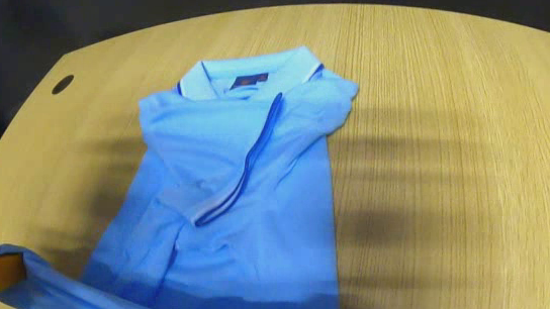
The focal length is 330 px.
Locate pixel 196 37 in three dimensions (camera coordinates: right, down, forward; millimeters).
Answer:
(-132, -225, 501)

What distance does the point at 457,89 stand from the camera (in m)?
0.31

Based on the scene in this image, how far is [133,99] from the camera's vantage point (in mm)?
425

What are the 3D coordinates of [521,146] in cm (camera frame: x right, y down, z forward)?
(23.6, -2.2, 25.1)

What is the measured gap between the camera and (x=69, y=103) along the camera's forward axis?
1.611 feet

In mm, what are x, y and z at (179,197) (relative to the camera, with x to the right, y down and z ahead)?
(-86, 41, 279)

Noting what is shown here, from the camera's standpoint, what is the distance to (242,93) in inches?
14.41

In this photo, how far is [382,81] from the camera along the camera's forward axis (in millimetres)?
340

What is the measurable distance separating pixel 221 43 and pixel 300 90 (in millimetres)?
212

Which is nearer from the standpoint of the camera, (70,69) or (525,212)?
(525,212)

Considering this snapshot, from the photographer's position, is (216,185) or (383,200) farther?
(216,185)

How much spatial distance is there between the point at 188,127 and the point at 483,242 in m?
0.30

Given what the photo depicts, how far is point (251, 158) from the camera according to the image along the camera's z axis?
29.0 centimetres

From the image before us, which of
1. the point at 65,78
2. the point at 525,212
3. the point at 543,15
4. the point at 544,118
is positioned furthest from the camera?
the point at 65,78

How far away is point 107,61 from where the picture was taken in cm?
54.8

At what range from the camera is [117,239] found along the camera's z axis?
0.883 feet

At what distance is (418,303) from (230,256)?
0.486 ft

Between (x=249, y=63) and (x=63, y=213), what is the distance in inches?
12.13

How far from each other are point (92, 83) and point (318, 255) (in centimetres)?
51.7

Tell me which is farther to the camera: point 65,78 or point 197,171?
point 65,78

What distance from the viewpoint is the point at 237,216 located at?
0.855 ft

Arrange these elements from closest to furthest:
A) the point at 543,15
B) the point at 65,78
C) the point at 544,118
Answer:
the point at 544,118, the point at 543,15, the point at 65,78

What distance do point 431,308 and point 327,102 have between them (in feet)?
0.75
